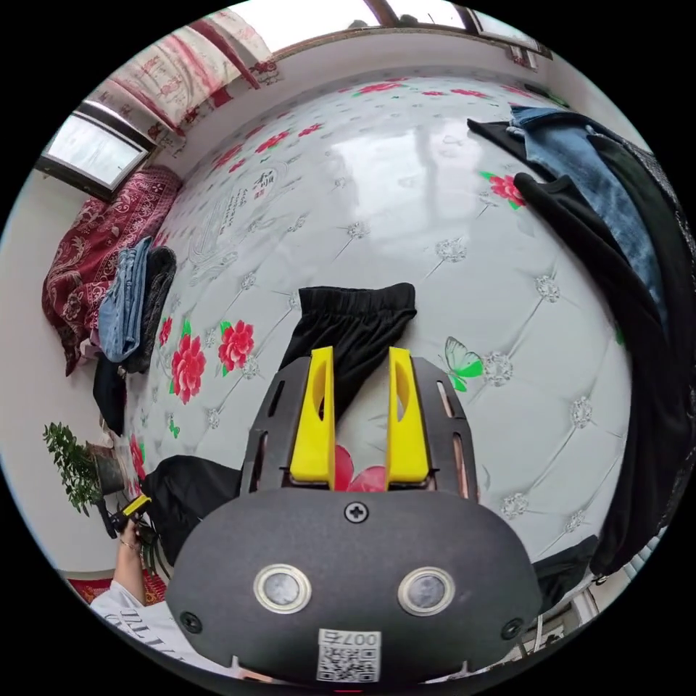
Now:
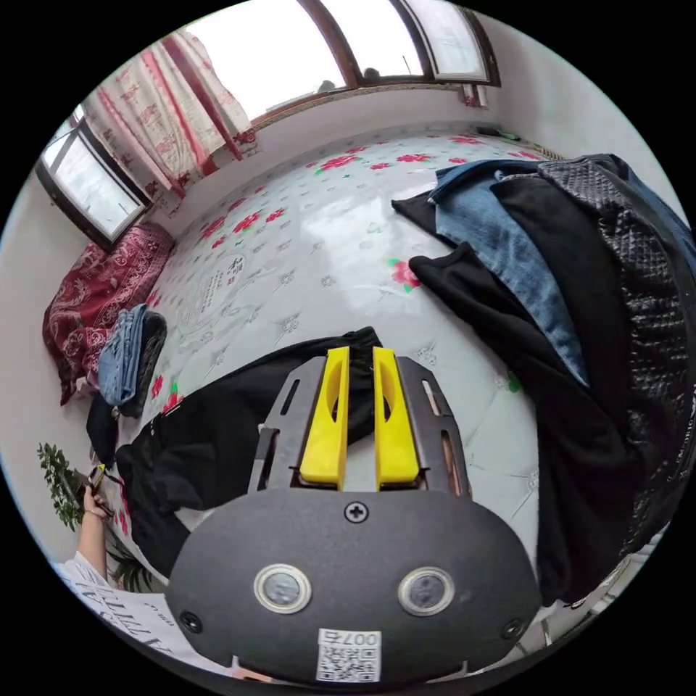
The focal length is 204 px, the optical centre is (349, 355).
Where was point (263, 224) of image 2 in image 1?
[295, 139]
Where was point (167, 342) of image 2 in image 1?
[176, 278]
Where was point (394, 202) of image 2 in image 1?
[469, 121]
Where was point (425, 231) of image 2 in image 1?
[513, 156]
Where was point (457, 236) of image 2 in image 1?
[554, 168]
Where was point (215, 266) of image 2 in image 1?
[236, 186]
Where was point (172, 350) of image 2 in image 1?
[182, 285]
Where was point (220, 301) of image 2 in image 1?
[246, 217]
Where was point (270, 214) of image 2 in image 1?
[302, 130]
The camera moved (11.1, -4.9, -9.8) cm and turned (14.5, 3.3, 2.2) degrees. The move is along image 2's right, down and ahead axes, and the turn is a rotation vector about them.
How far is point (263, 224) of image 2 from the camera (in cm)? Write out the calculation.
Same point in image 1: (295, 139)
Lens distortion: too large to triangulate
Depth by eye ≈ 66.8 cm
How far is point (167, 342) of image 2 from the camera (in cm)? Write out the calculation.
Same point in image 1: (176, 278)
Lens distortion: too large to triangulate
Depth by eye ≈ 57.6 cm
